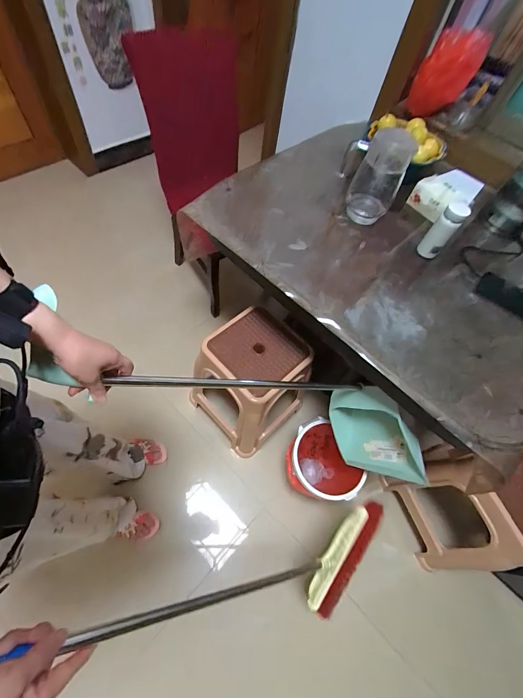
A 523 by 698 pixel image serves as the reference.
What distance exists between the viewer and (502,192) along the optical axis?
0.84 m

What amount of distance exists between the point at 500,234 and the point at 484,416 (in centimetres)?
59.3

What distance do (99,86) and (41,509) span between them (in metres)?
1.81

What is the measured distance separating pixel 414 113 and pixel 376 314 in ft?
2.72

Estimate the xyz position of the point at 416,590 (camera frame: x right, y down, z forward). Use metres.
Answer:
(0.574, 0.896, 1.144)

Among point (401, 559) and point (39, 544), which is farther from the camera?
point (401, 559)

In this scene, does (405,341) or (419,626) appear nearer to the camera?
(405,341)

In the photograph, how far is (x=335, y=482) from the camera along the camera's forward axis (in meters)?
1.13

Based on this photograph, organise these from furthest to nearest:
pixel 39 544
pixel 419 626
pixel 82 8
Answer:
pixel 82 8 → pixel 419 626 → pixel 39 544

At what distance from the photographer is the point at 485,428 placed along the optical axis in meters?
0.62

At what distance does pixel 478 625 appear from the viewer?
1049 millimetres

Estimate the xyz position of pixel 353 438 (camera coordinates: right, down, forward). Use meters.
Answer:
(0.283, 0.274, 0.945)

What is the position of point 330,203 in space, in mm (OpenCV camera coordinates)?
(203, -429, 908)

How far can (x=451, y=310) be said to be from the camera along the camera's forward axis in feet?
2.48

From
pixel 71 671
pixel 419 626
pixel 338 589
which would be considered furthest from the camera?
pixel 419 626

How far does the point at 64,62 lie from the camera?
4.584ft

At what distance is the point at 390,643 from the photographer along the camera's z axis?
1039 millimetres

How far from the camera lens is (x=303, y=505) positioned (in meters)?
1.16

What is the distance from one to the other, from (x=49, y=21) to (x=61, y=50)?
0.10m

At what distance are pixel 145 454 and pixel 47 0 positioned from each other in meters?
1.81

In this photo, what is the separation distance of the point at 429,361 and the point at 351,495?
1.648 ft

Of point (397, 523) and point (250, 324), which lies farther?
point (397, 523)

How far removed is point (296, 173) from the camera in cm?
94.0
